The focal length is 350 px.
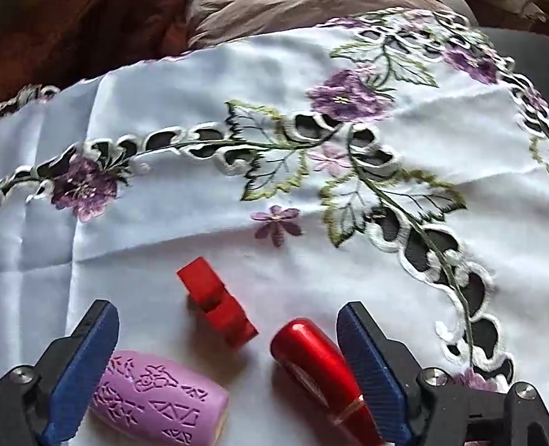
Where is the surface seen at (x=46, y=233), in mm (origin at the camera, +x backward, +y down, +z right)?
(-206, 9, -159)

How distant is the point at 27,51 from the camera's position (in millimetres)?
449

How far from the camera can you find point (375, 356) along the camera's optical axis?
8.9cm

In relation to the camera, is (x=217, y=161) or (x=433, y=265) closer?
(x=433, y=265)

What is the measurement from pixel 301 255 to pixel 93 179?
0.520ft

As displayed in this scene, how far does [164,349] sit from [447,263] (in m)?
0.162

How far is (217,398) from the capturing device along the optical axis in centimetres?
13.6

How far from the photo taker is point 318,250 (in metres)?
0.192

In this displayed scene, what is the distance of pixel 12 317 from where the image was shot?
17.3 cm

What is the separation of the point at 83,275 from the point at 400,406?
0.618 ft

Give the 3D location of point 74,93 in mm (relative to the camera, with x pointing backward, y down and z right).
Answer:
(-294, -133, -201)

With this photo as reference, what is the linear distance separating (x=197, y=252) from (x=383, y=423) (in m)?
0.143

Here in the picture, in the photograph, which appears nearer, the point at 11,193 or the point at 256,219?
the point at 256,219

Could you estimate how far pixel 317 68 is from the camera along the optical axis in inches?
10.79

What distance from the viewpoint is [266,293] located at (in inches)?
7.15

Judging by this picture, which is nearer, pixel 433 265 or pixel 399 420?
pixel 399 420

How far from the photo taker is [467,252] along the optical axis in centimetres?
18.3
